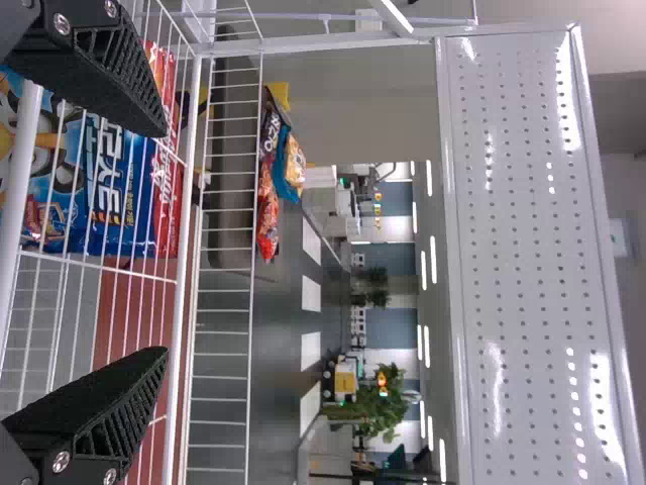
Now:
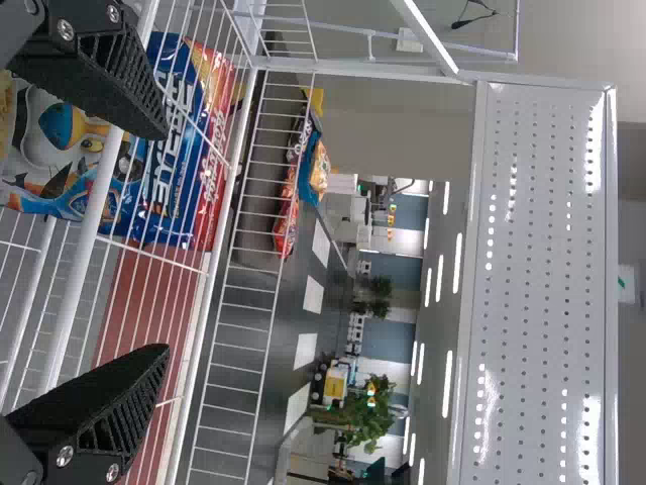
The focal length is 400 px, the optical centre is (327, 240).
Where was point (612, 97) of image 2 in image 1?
[577, 35]
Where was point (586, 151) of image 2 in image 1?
[558, 95]
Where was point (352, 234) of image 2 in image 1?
[341, 228]
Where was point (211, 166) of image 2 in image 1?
[163, 165]
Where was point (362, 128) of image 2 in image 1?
[333, 117]
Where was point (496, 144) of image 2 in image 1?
[463, 103]
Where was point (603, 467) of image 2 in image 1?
[620, 425]
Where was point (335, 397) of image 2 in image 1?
[347, 392]
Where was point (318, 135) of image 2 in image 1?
[288, 129]
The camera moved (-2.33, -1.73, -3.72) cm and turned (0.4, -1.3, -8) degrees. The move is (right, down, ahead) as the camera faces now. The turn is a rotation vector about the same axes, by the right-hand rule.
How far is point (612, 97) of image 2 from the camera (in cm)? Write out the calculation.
In image 1: (577, 35)
Lens distortion: small
Without the rotation = (577, 35) rotated by (-0.4, 1.3, 8) degrees = (615, 73)
Parallax in y = 73 - 97 = -24 px
Pixels from centre = 73 - 240 = -167 px
Depth = (focal length * move down - pixels from centre * move ahead) / parallax = (400 * (-1.73) - (-167) * (-3.72)) / (-24) = (-692 - 621.24) / (-24) = -1313.24 / (-24) = 54.7 cm
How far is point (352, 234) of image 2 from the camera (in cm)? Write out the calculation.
In image 1: (341, 228)
Lens distortion: small
Without the rotation = (341, 228) rotated by (-0.4, 1.3, 8) degrees = (351, 233)
Parallax in x = 351 - 352 = -1 px, too small to triangulate
Estimated depth ≈ 780.5 cm
